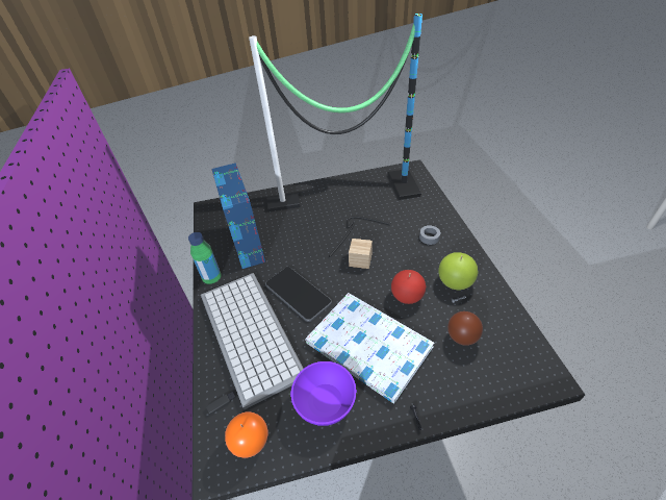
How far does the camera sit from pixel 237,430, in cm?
66.7 centimeters
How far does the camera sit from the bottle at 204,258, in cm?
91.5 centimeters
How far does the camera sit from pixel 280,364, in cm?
79.8 centimeters
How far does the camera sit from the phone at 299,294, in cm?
92.7 centimeters
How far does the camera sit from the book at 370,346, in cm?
81.5 centimeters
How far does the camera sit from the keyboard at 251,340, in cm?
84.0 centimeters
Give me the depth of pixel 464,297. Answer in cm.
89.9 centimeters
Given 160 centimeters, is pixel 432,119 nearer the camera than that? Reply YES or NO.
NO
